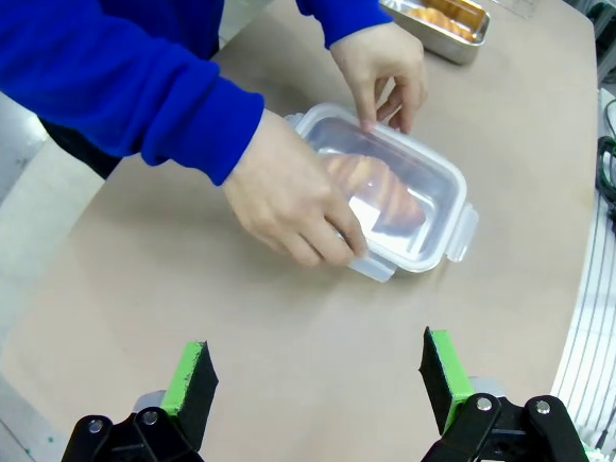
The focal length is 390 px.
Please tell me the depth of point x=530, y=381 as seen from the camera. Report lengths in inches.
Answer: Estimated at 15 in.
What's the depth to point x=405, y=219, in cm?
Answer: That's 41 cm.
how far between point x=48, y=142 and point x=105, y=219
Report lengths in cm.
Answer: Close to 150 cm.
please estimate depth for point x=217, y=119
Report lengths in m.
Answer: About 0.28 m.
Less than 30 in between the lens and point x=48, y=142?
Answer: Nope
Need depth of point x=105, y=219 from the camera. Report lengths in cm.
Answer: About 41 cm.
